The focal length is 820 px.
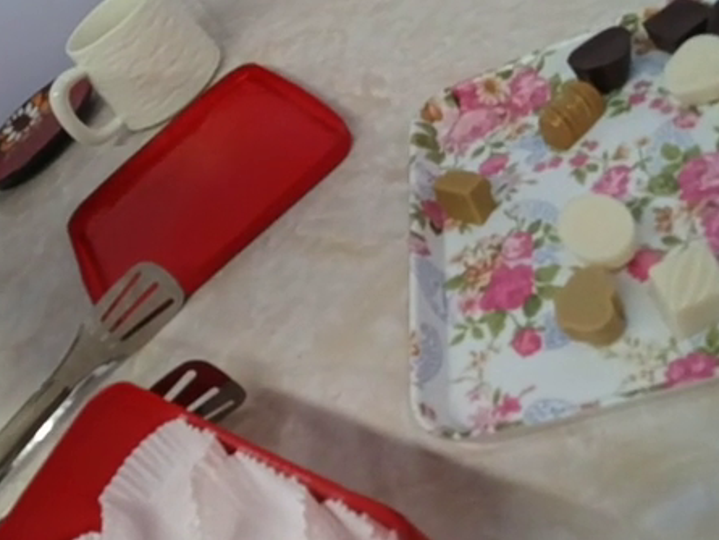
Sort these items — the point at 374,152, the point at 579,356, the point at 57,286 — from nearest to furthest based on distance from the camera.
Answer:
the point at 579,356 → the point at 374,152 → the point at 57,286

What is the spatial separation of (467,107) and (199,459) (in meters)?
0.228

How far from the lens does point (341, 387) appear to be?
1.165 feet

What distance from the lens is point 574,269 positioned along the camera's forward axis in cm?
32.6

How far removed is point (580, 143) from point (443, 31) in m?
0.169

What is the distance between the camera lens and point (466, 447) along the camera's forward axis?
303 millimetres

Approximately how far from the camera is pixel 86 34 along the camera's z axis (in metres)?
0.633

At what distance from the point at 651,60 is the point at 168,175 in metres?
0.336

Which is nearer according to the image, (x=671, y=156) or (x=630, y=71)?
(x=671, y=156)

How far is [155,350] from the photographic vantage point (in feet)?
1.456

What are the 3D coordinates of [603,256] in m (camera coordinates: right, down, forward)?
(0.092, -0.005, 0.305)

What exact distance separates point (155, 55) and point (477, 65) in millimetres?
264

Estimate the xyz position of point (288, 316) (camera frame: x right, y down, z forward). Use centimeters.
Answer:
(-3.5, 2.3, 40.5)

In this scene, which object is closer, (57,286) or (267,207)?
(267,207)

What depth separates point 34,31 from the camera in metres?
0.837

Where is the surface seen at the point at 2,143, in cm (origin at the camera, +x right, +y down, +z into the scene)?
(-36.5, -13.1, 79.3)

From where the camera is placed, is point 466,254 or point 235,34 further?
point 235,34

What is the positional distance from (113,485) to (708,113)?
305 mm

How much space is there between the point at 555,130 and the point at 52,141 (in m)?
0.509

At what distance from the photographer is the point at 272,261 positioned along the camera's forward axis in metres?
0.441

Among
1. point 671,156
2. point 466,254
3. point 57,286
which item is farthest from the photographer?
point 57,286

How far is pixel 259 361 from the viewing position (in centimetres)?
39.4

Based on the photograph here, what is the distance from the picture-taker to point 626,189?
338 millimetres
